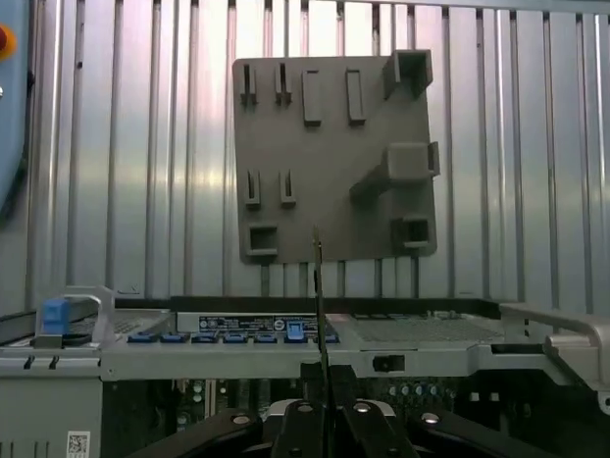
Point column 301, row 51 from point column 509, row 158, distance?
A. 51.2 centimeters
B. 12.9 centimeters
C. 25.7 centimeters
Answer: C
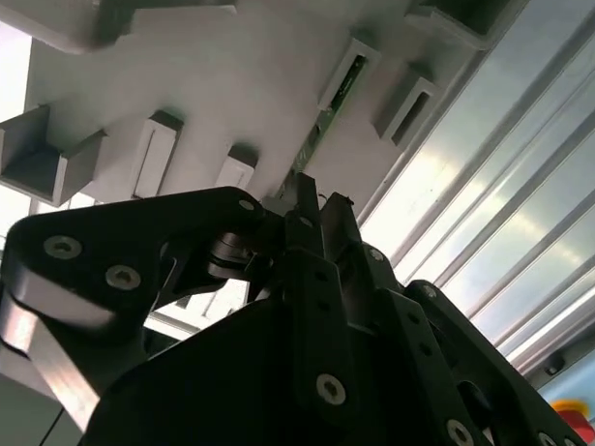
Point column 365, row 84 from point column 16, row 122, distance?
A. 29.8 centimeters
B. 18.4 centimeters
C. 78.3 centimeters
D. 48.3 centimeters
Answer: B
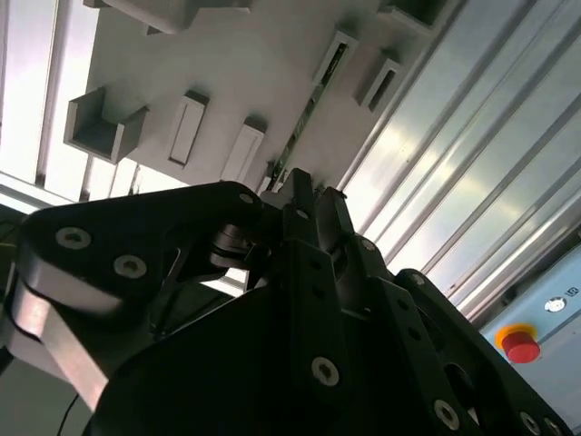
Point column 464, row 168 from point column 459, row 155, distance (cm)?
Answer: 1.2 centimeters
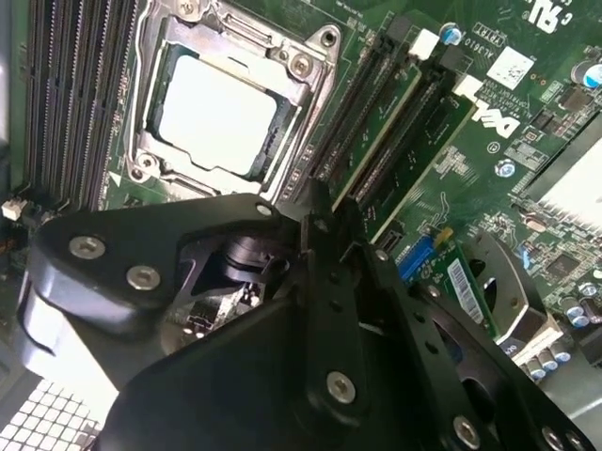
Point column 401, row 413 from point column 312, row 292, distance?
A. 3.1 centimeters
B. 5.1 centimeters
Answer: A
